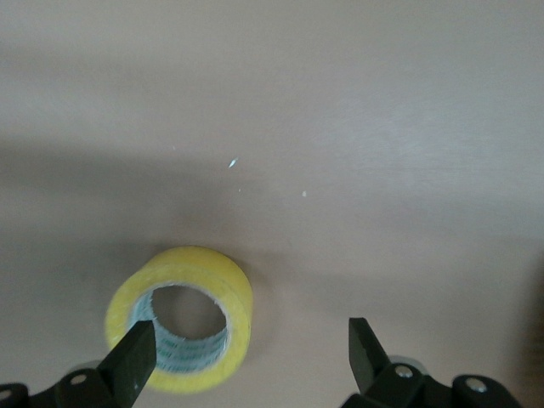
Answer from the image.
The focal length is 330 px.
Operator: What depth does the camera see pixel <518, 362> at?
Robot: about 12.0 in
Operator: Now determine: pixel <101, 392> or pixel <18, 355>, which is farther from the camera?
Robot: pixel <18, 355>
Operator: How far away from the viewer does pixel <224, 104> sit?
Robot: about 10.6 in
